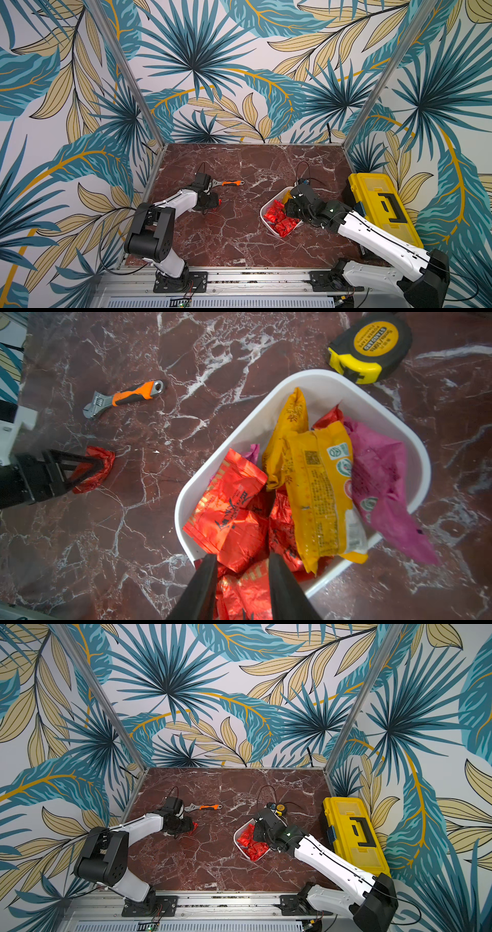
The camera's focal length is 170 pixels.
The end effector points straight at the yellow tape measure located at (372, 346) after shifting 14.5cm to the right and 11.1cm up.
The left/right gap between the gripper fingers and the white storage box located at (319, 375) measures 7.9cm to the right.
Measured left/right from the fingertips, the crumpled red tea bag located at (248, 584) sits 0.5cm to the right.
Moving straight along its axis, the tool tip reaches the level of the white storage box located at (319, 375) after 13.6cm.
